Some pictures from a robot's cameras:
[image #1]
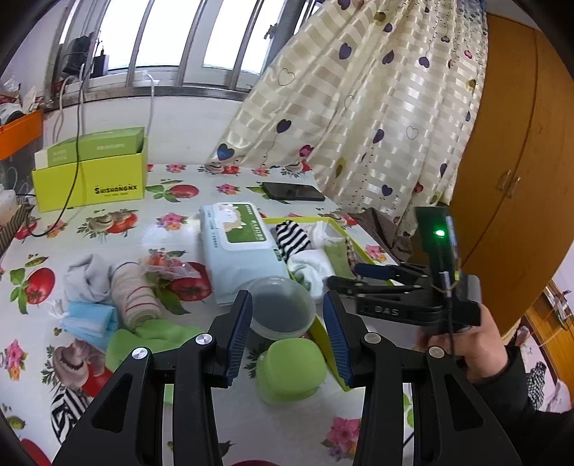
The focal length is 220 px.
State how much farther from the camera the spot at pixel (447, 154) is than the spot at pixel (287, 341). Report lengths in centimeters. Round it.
approximately 52 cm
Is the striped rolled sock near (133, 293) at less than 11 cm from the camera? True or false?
false
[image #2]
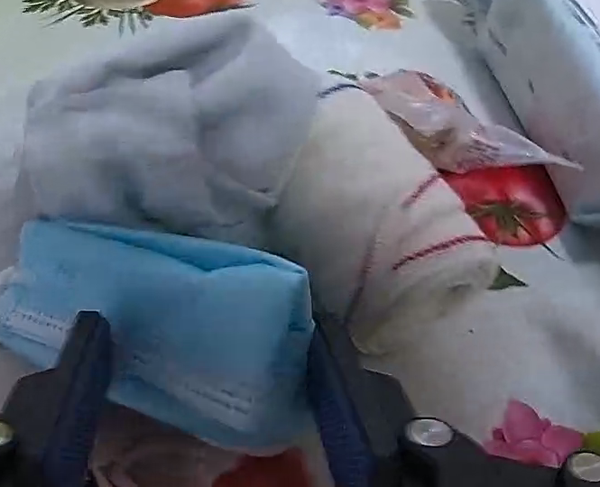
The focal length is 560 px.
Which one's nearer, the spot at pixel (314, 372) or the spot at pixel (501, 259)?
the spot at pixel (314, 372)
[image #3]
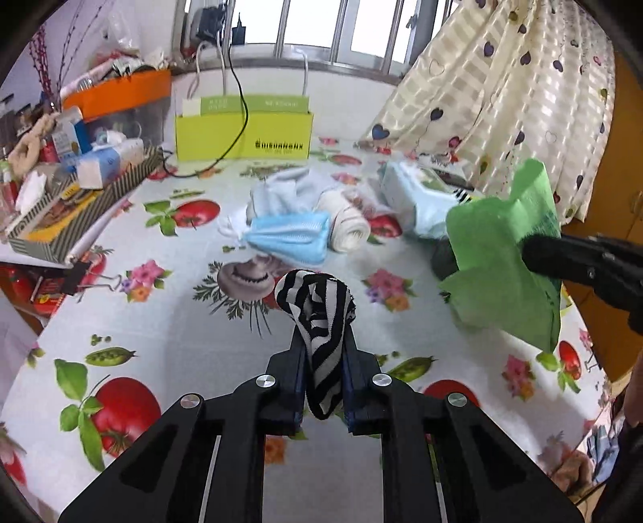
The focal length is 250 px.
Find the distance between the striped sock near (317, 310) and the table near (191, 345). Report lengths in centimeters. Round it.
approximately 12 cm
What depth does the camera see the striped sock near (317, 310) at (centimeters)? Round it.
approximately 11 cm
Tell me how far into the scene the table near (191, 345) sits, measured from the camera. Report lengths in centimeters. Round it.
approximately 17 cm
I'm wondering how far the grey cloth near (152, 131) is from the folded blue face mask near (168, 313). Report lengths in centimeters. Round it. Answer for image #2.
approximately 4 cm
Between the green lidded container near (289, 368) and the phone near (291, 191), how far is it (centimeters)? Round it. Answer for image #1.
approximately 46 cm
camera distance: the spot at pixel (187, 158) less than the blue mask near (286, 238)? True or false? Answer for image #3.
false
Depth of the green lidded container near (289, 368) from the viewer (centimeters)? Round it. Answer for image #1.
approximately 15 cm
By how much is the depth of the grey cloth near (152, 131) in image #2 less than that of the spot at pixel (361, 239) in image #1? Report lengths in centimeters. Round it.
34 cm
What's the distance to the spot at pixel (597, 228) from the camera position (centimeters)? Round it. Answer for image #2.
approximately 21 cm
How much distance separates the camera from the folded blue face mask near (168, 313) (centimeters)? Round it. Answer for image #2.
approximately 11 cm
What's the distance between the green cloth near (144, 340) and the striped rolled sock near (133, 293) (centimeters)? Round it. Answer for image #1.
approximately 5 cm
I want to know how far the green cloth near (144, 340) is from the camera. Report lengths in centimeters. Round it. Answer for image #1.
approximately 17 cm
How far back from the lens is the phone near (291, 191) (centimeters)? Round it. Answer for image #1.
approximately 55 cm
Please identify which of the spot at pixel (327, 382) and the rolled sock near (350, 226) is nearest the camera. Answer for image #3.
the spot at pixel (327, 382)
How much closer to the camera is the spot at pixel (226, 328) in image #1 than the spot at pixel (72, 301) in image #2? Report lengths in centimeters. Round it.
4 cm
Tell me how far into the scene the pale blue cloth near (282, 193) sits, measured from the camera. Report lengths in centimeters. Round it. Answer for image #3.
approximately 24 cm
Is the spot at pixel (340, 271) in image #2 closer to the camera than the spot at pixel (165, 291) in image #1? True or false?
true
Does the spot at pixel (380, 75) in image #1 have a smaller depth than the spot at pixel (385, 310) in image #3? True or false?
false
